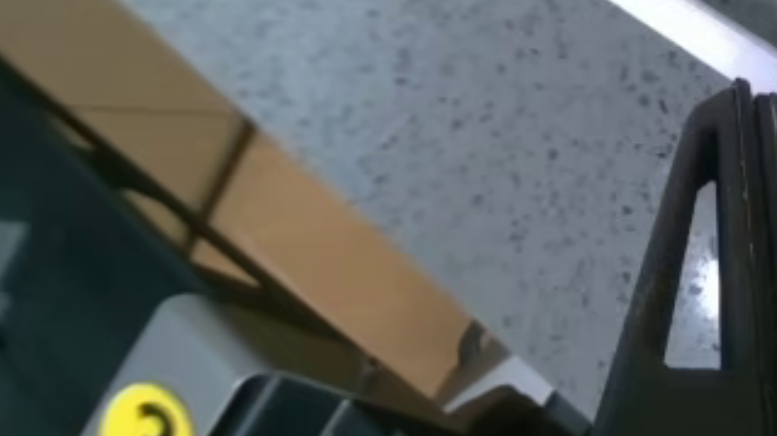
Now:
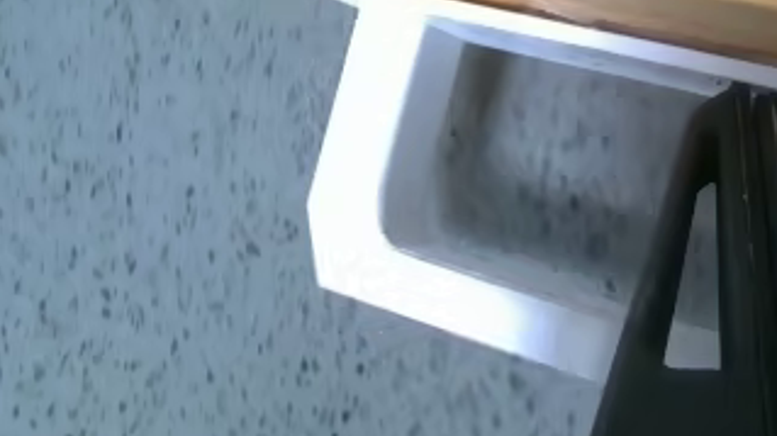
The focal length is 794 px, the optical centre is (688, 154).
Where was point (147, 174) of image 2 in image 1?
out of view
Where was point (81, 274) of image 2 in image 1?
out of view
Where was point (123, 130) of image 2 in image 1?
out of view
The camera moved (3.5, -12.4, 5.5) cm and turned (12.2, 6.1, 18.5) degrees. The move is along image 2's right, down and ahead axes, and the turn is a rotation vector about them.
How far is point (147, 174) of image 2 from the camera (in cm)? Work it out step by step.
Match in image 1: out of view, so can't triangulate
Depth ≈ 21.0 cm
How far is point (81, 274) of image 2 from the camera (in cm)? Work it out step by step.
Match in image 1: out of view, so can't triangulate
Depth ≈ 21.1 cm
